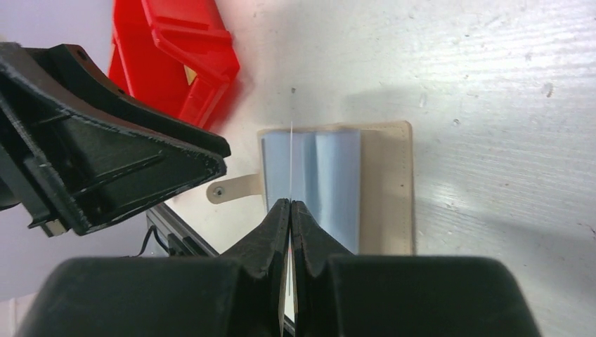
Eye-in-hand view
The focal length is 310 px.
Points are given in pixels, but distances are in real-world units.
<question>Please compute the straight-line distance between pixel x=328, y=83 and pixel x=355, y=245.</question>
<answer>Close to 0.116 m.</answer>
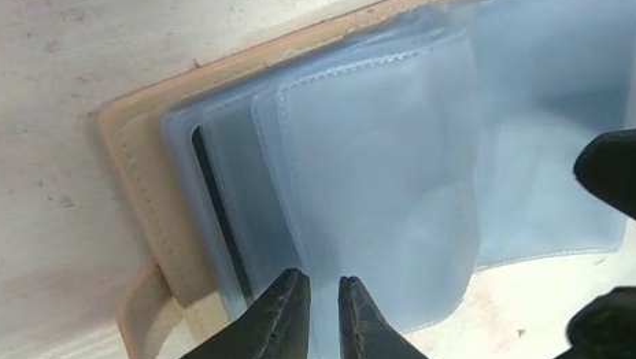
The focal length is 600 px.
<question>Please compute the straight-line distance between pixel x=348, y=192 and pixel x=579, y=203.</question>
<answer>Close to 0.081 m.</answer>
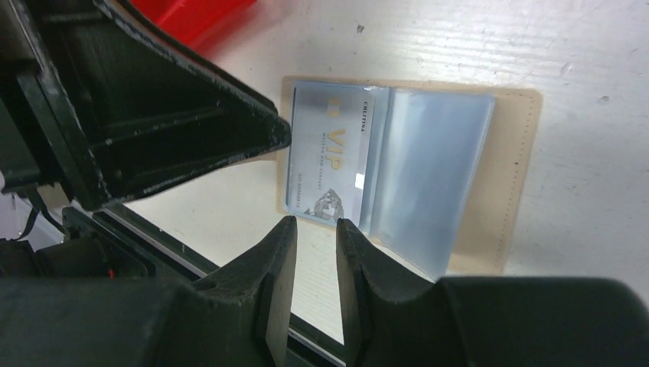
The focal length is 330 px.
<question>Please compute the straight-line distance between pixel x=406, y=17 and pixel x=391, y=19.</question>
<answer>Close to 0.009 m.</answer>
